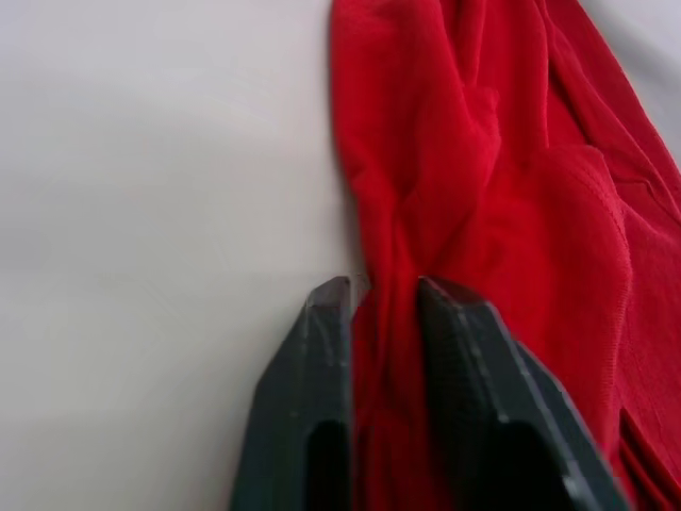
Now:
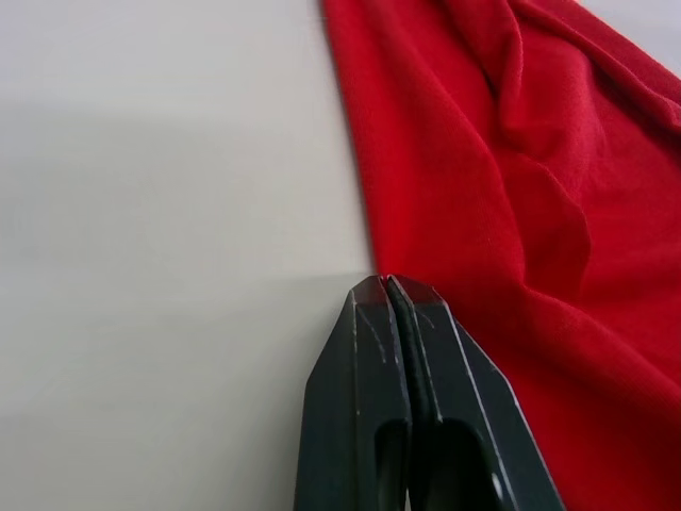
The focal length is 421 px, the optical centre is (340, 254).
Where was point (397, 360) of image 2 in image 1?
on the gripper
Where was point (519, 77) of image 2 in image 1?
out of view
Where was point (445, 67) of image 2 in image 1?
out of view
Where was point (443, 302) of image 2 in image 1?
on the gripper
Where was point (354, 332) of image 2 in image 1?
on the gripper
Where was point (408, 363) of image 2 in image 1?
on the gripper
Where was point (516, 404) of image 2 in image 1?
on the gripper
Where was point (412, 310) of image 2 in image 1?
on the gripper
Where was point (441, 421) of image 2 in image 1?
on the gripper
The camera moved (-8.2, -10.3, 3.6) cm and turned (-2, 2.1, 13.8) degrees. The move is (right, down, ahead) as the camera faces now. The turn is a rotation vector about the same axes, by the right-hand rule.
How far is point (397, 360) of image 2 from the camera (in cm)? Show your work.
Match in image 1: it moves with the camera, so can't triangulate
Depth ~ 6.3 cm
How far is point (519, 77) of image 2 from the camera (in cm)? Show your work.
Match in image 1: out of view, so can't triangulate
Depth ~ 15.1 cm
